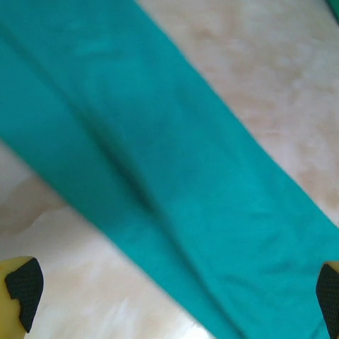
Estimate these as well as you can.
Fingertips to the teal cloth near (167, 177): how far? approximately 12.3 cm
